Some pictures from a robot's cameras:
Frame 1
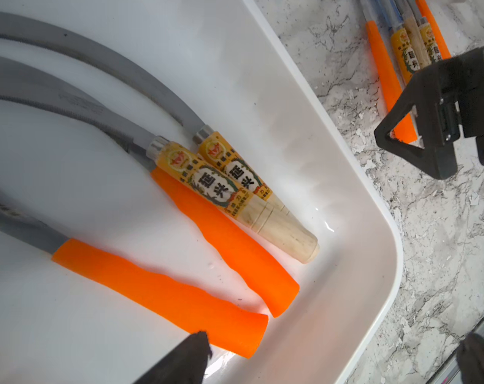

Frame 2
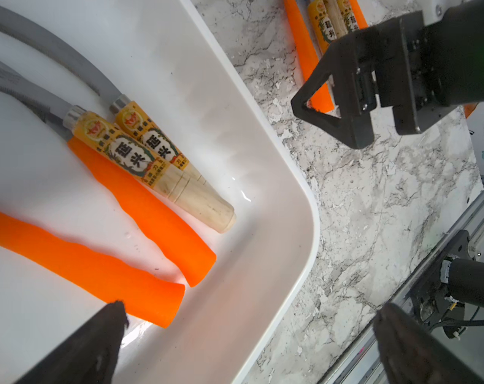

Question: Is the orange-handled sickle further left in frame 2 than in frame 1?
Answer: yes

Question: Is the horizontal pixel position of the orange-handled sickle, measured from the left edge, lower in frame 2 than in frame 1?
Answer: yes

